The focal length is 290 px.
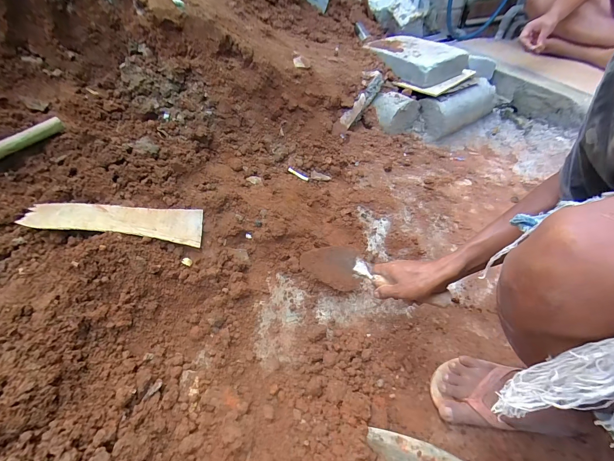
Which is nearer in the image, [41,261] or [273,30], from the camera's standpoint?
[41,261]

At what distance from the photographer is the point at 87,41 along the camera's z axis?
83.9cm

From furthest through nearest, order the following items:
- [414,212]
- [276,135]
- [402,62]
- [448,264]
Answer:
[402,62]
[276,135]
[414,212]
[448,264]

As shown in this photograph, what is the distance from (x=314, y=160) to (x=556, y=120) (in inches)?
31.45

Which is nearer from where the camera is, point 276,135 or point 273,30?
point 276,135

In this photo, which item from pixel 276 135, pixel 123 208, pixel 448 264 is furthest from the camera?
pixel 276 135

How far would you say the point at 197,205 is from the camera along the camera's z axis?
0.658m

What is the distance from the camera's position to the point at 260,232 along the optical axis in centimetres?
66.3

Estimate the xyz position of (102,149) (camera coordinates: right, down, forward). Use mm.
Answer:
(-484, -193, 680)

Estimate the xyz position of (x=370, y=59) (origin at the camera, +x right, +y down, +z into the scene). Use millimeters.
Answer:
(229, -617, 1025)

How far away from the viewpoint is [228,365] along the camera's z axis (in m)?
0.513

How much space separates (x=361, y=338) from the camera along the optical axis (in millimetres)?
549

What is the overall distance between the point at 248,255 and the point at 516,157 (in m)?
0.923

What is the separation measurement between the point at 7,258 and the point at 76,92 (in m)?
0.553

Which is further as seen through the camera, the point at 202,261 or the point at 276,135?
the point at 276,135

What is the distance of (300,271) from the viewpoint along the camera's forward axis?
25.56 inches

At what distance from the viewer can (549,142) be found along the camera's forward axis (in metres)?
0.913

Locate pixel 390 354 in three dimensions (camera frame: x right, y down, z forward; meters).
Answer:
(0.155, 0.229, 0.531)

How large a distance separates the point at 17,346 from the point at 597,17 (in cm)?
179.3

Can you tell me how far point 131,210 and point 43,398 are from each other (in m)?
0.352

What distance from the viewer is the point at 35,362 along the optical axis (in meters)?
0.414

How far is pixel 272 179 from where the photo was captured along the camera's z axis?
2.624ft

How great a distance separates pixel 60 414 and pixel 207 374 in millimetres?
194
